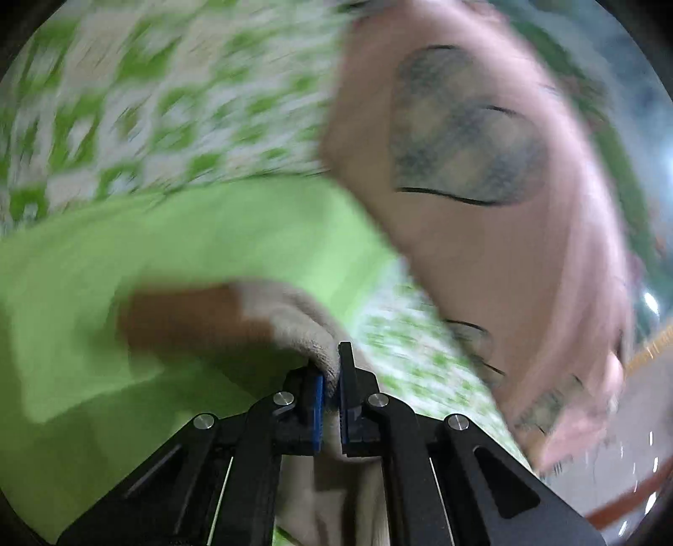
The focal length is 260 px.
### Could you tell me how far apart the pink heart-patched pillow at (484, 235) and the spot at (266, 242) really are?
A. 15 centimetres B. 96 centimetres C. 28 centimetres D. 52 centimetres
C

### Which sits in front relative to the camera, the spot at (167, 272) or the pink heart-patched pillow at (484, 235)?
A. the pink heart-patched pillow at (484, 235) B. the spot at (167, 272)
B

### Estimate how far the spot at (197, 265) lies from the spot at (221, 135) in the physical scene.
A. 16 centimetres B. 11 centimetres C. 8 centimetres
B

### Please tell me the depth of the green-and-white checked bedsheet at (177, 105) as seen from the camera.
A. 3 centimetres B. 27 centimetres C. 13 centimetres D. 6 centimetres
C

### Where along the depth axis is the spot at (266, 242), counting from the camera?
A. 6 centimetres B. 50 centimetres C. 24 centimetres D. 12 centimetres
C

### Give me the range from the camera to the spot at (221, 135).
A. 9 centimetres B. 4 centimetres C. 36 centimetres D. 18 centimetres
D

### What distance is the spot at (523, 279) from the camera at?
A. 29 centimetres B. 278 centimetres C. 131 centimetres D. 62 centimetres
A

